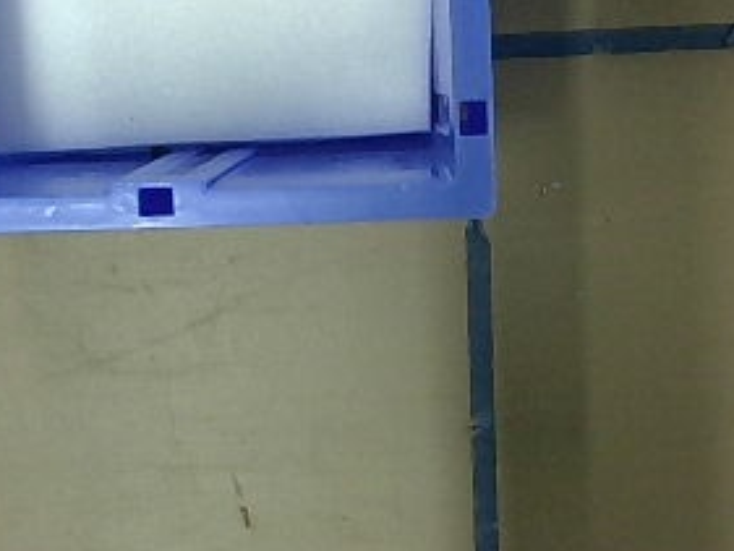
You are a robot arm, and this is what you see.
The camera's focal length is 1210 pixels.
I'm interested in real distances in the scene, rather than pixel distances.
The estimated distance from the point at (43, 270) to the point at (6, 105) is 3.1 inches.
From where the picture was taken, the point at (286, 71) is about 17.9 inches away.
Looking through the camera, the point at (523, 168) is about 19.4 inches away.
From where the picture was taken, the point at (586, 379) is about 20.0 inches away.
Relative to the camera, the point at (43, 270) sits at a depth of 19.9 inches.
